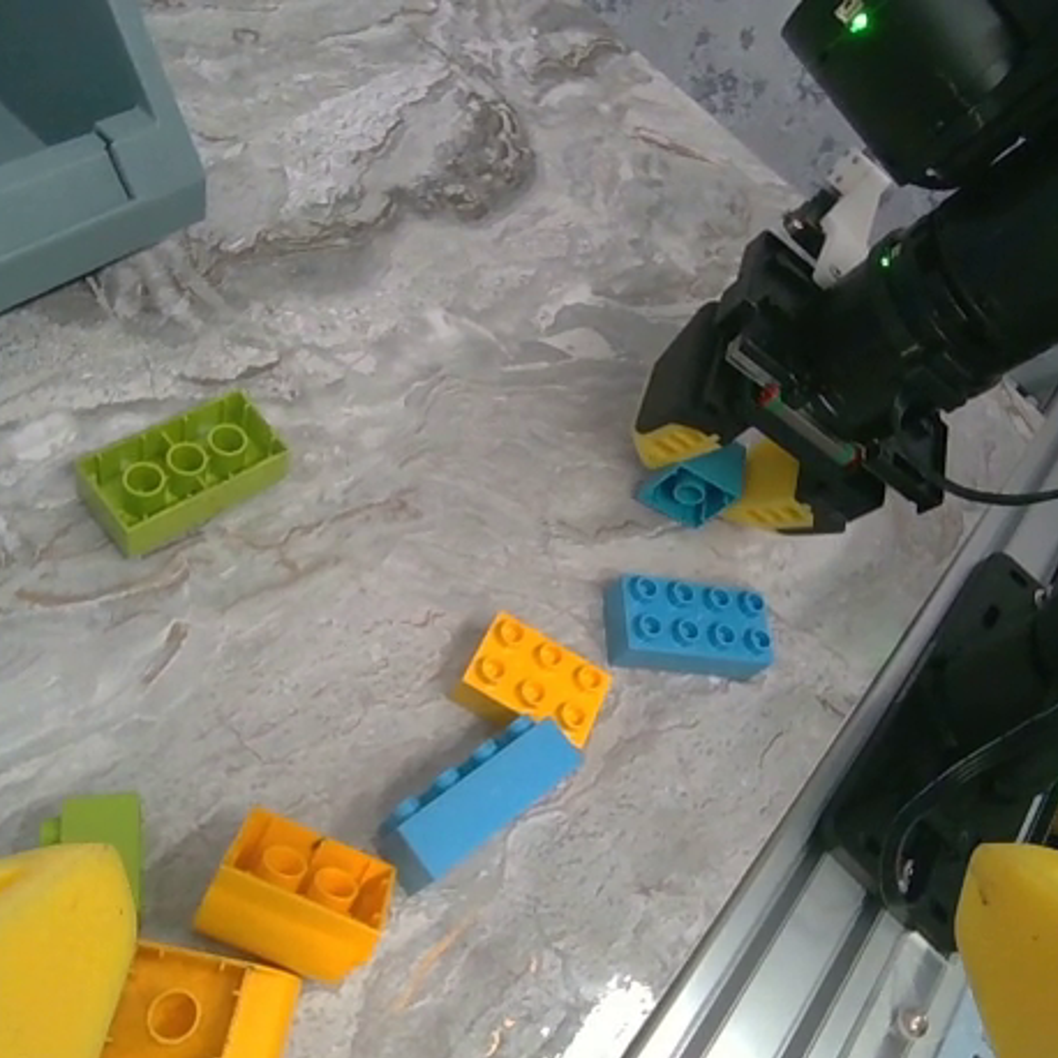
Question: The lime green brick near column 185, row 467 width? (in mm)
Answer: It measures about 37 millimeters.

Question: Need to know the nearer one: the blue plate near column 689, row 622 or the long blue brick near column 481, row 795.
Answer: Should be the long blue brick.

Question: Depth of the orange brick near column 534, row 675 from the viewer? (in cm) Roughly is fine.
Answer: Roughly 32 centimeters from the viewpoint.

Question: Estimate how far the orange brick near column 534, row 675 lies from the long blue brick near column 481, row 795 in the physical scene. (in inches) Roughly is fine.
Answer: Just about 2 inches.

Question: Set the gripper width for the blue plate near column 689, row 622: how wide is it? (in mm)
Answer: The blue plate near column 689, row 622: about 34 millimeters.

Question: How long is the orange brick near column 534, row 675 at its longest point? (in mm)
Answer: About 49 millimeters.

